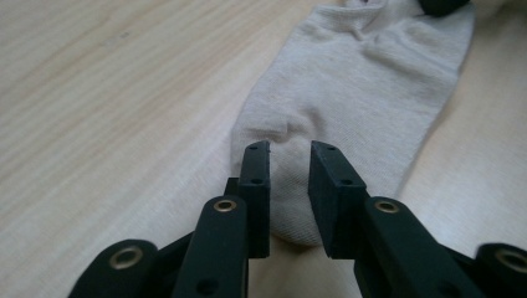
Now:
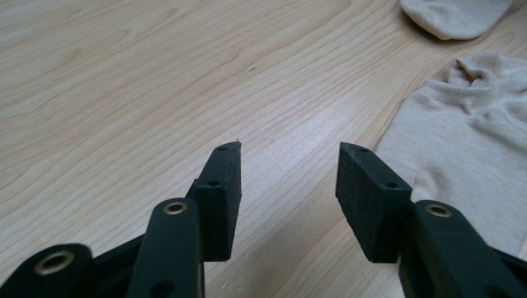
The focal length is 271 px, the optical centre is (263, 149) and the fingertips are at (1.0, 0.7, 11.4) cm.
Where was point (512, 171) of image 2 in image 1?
[401, 101]
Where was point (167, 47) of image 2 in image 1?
[15, 16]
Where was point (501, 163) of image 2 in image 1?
[390, 92]
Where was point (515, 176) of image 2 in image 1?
[404, 106]
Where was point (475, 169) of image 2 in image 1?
[361, 104]
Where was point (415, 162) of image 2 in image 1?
[293, 105]
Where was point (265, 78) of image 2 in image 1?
[140, 45]
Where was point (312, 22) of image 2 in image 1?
out of view
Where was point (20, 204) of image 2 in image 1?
out of view
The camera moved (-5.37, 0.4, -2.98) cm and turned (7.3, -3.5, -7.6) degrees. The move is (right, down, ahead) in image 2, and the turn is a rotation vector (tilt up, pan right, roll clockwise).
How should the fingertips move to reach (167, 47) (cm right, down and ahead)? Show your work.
Match in image 1: (15, 16)
Lens distortion: small
Without the rotation = (15, 16) rotated by (-7.3, 3.5, 7.6) degrees = (72, 35)
Shift in x = 72 - 167 = -95 px
Pixels from centre = 72 - 263 = -191 px
Depth = (focal length × move right - pixels from centre × move ahead) / shift = (271 × (-5.37) - (-191) × (-2.98)) / (-95) = (-1455.27 - 569.18) / (-95) = -2024.45 / (-95) = 21.3 cm
Right of the camera = (x - centre x) × depth / focal length = (167 - 263) × 21.3 / 271 = -7.5 cm
Down from the camera = (y - centre y) × depth / focal length = (47 - 149) × 21.3 / 271 = -8.0 cm
From the fingertips = (right, down, depth) - fingertips = (-7.5, -8.0, 21.3) - (1.0, 0.7, 11.4) = (-8.5, -8.7, 9.9) cm
Between the fingers? no
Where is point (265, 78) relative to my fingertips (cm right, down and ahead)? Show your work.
Match in image 1: (140, 45)
Lens distortion: small
Without the rotation = (140, 45) rotated by (-7.3, 3.5, 7.6) degrees = (176, 72)
Shift in x = 176 - 265 = -89 px
Pixels from centre = 176 - 263 = -87 px
Depth = (focal length × move right - pixels from centre × move ahead) / shift = (271 × (-5.37) - (-87) × (-2.98)) / (-89) = (-1455.27 - 259.26) / (-89) = -1714.53 / (-89) = 19.3 cm
Right of the camera = (x - centre x) × depth / focal length = (265 - 263) × 19.3 / 271 = 0.1 cm
Down from the camera = (y - centre y) × depth / focal length = (78 - 149) × 19.3 / 271 = -5.1 cm
From the fingertips = (right, down, depth) - fingertips = (0.1, -5.1, 19.3) - (1.0, 0.7, 11.4) = (-0.9, -5.8, 7.9) cm
Between the fingers? no
